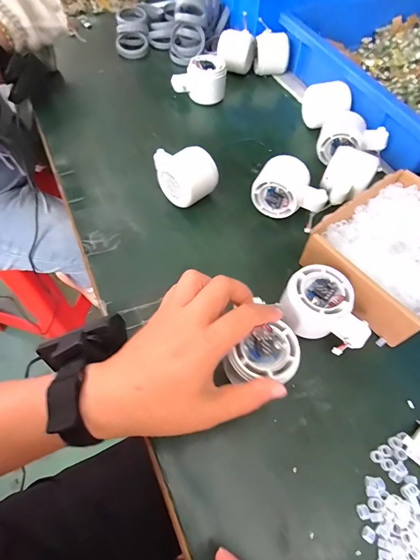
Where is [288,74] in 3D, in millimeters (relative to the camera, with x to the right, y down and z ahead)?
(141, -370, 580)

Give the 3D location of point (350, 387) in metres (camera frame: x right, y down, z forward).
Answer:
(0.131, 0.100, 0.300)

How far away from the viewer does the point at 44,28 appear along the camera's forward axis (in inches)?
18.96

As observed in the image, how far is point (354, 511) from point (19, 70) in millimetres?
656

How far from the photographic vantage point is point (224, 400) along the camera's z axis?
0.745ft

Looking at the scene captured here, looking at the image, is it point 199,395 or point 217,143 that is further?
point 217,143

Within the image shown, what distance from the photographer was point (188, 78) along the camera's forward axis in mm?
507

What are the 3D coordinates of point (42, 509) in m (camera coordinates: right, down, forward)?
(-0.190, 0.261, 0.365)

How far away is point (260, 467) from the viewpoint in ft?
0.875

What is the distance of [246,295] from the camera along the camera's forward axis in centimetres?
26.0

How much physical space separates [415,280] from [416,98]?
0.399m

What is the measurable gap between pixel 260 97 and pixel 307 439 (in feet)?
1.748

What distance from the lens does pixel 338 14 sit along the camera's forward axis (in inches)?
24.89

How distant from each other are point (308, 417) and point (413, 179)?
29.8 centimetres

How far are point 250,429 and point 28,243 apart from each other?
502mm

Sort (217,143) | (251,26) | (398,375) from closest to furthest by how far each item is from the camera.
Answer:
(398,375) < (217,143) < (251,26)

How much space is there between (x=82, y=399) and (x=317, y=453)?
195 mm

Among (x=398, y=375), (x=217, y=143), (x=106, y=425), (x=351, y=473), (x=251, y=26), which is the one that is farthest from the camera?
(x=251, y=26)

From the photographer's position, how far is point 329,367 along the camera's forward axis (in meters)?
0.307

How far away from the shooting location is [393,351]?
318 millimetres

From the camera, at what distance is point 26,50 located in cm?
46.2

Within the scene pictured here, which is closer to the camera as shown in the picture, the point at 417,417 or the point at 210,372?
the point at 210,372

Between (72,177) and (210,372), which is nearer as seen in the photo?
(210,372)
